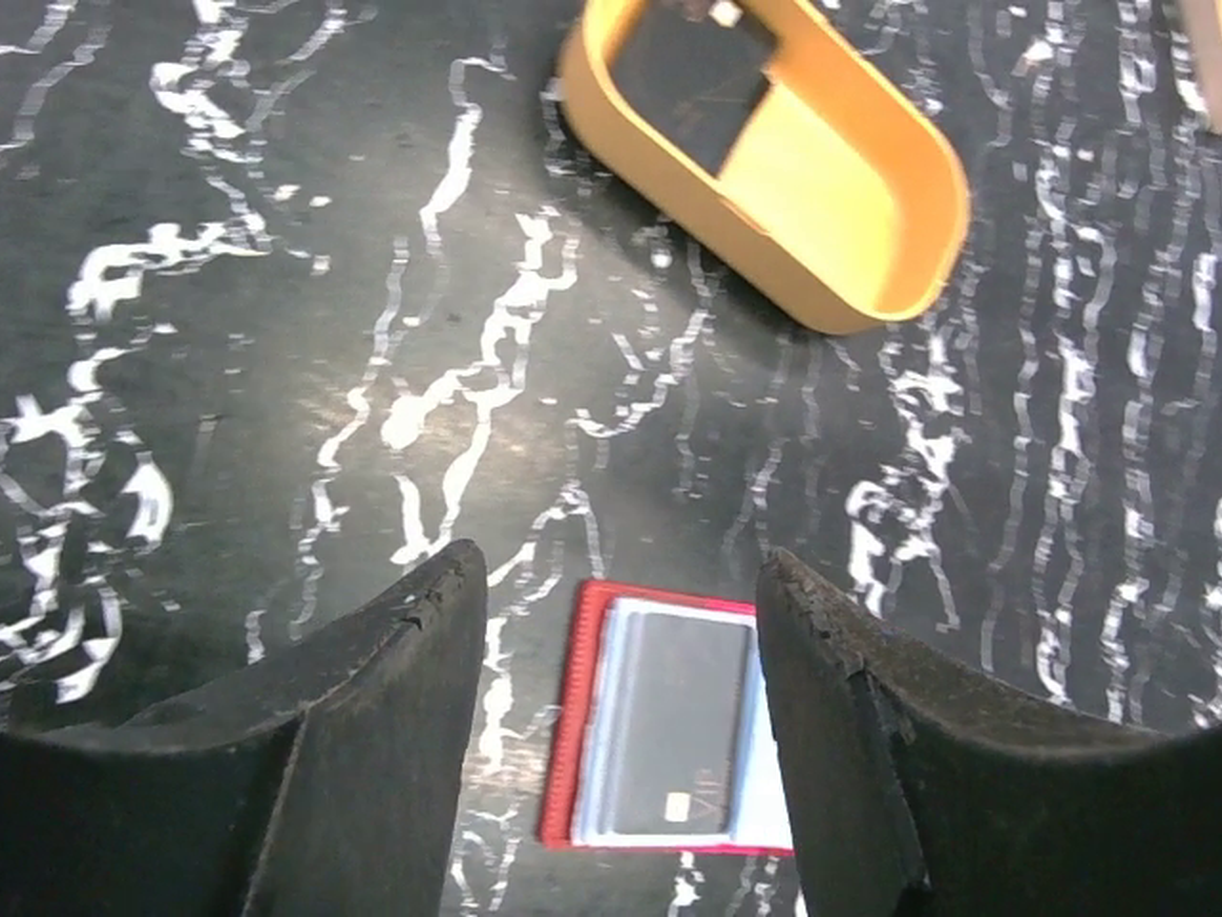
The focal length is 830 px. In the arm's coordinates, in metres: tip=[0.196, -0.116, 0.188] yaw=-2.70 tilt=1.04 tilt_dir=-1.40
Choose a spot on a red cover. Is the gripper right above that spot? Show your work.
Red cover: at (596, 593)
Spot straight below the gripper: (424, 558)
Error right in the picture: about 0.068 m
Error up in the picture: about -0.013 m
Picture right, in the arm's axes = (cos(yaw), sin(yaw)) = (cos(-2.70), sin(-2.70)) = (-0.904, -0.427)
Picture up, in the arm's axes = (-sin(yaw), cos(yaw)) = (0.427, -0.904)
Move = error right * picture right + error up * picture up = 0.068 * (-0.904, -0.427) + (-0.013) * (0.427, -0.904) = (-0.067, -0.017) m
Target = tip + move = (0.196, -0.116) + (-0.067, -0.017) = (0.129, -0.133) m
Distance to move = sqrt((-0.067)^2 + (-0.017)^2) = 0.069 m
Lined up (within 0.02 m)? 0.069 >= 0.02, so no
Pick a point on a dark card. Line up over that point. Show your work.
Dark card: at (697, 46)
Spot straight below the gripper: (424, 558)
Error right in the picture: about 0.100 m
Error up in the picture: about 0.212 m
Picture right, in the arm's axes = (cos(yaw), sin(yaw)) = (cos(-2.70), sin(-2.70)) = (-0.904, -0.427)
Picture up, in the arm's axes = (-sin(yaw), cos(yaw)) = (0.427, -0.904)
Move = error right * picture right + error up * picture up = 0.100 * (-0.904, -0.427) + 0.212 * (0.427, -0.904) = (0.000, -0.234) m
Target = tip + move = (0.196, -0.116) + (0.000, -0.234) = (0.196, -0.350) m
Distance to move = sqrt(0.000^2 + (-0.234)^2) = 0.234 m
Lined up before moving (within 0.02 m)? 0.234 >= 0.02, so no
